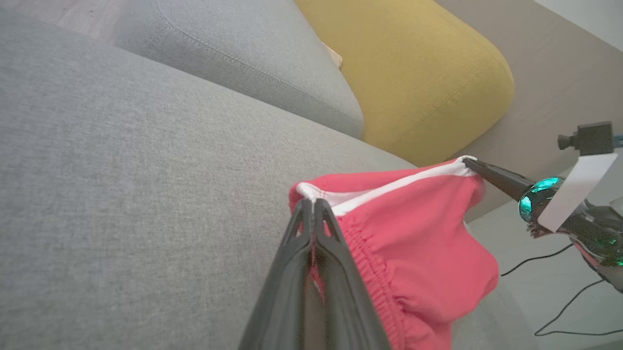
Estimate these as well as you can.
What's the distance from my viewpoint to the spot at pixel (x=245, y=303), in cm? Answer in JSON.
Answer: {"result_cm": 12}
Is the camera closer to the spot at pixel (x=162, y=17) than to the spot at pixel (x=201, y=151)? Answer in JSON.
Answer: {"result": false}
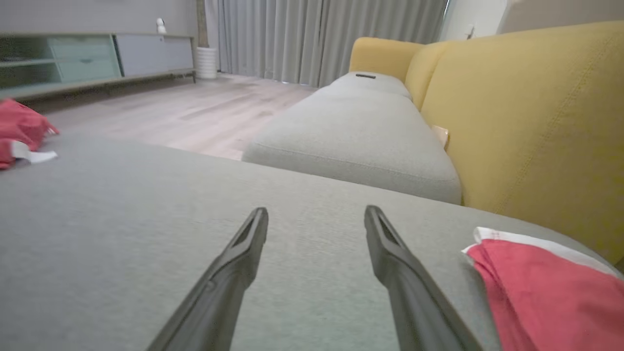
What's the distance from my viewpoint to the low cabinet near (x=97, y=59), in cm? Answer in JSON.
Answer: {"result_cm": 176}
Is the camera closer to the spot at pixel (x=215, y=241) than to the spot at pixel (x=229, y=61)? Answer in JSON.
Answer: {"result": true}
